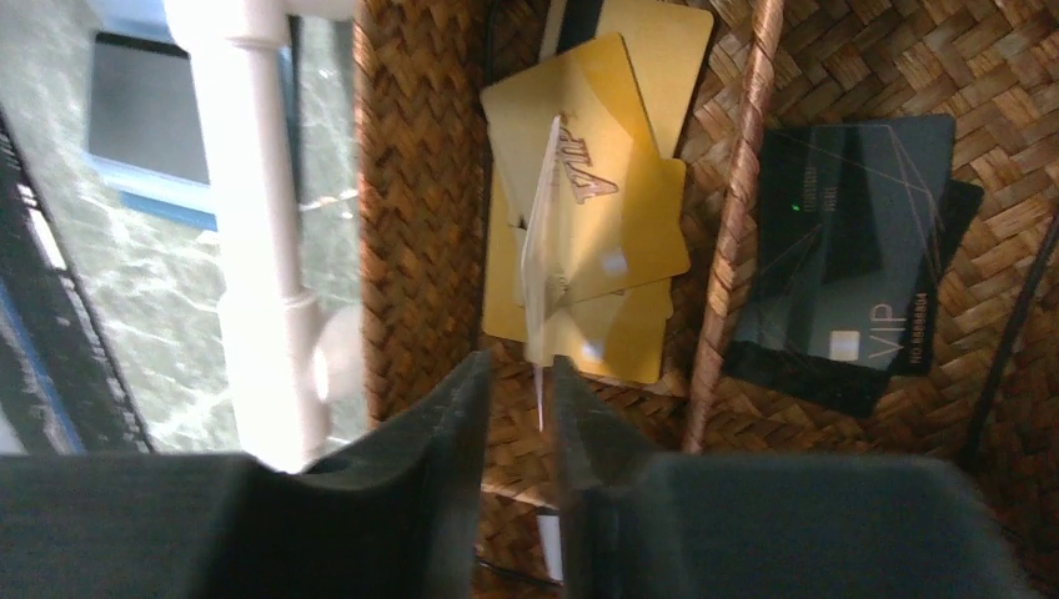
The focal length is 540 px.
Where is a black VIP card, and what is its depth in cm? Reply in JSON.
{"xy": [849, 287], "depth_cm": 18.2}
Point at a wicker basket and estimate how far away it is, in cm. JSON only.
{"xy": [412, 187], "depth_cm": 16.3}
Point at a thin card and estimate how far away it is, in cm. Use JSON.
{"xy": [546, 250], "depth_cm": 20.9}
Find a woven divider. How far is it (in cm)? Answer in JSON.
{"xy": [731, 225], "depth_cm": 11.7}
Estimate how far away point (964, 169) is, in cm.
16.5
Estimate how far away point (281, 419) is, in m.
0.205
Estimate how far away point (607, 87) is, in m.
0.185
